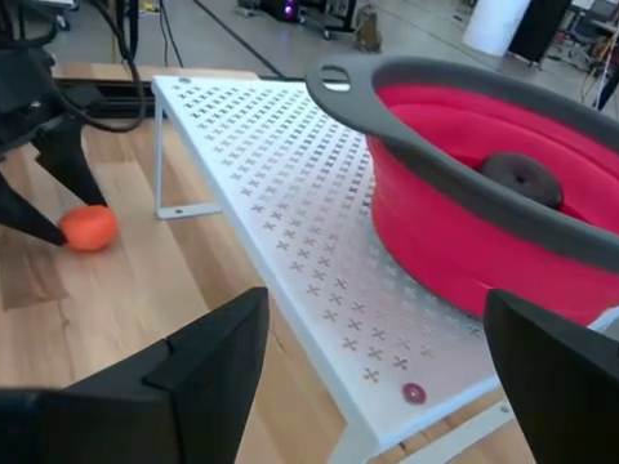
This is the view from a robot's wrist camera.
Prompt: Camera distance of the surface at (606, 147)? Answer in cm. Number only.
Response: 24.8

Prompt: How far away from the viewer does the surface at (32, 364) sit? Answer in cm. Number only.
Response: 28.0

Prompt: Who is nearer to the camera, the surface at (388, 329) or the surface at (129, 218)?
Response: surface at (388, 329)

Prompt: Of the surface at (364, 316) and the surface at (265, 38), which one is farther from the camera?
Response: surface at (265, 38)

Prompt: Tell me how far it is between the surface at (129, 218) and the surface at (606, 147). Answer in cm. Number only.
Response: 39.2

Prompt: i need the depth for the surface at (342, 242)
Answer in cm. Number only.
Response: 22.5

